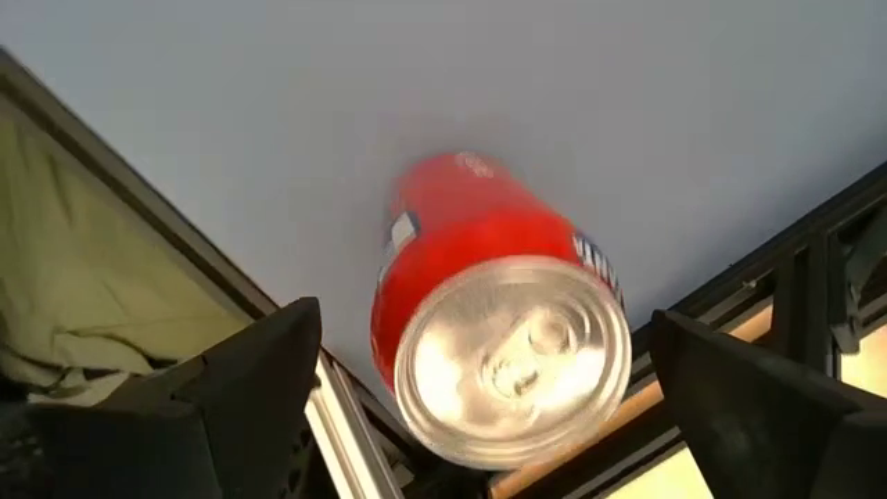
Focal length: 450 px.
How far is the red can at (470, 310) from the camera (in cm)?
10.6
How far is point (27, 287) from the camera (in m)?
0.35
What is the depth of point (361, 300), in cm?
22.3
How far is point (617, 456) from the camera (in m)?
0.26
